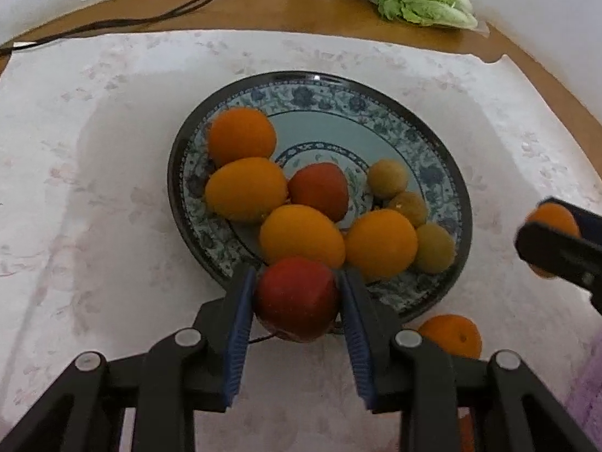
In this shot, the vertical image direction of the red apple at [296, 299] with respect to the orange at [239, 133] is down.
the orange at [239, 133] is the destination; in depth from the camera, the red apple at [296, 299] goes farther
